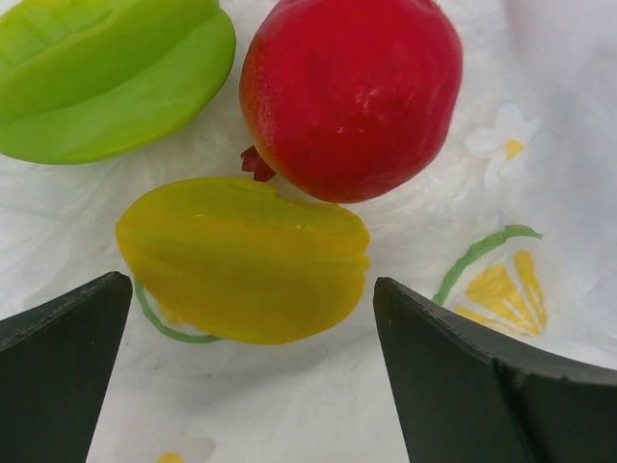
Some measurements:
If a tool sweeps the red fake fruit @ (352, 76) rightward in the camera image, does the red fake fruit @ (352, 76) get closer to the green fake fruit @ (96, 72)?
no
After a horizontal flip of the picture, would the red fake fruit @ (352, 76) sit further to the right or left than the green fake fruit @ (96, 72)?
left
